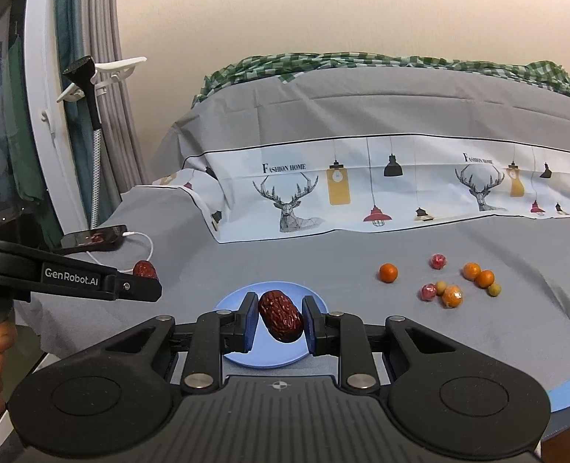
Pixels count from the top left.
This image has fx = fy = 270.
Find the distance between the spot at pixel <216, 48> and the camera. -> roughly 33.1 inches
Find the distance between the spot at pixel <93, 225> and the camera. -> roughly 29.6 inches
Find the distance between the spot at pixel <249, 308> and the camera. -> roughly 4.4 inches
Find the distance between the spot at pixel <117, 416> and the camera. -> roughly 1.5 inches
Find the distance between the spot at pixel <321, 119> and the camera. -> roughly 29.2 inches
